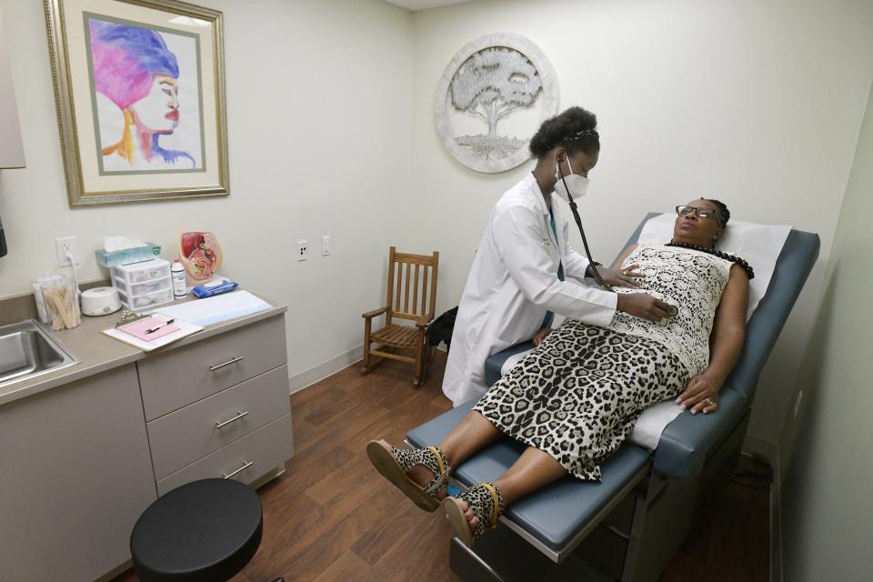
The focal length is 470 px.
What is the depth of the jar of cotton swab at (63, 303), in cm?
152.6
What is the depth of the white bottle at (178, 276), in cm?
185.0
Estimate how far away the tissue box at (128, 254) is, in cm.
177.8
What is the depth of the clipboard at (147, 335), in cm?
147.8
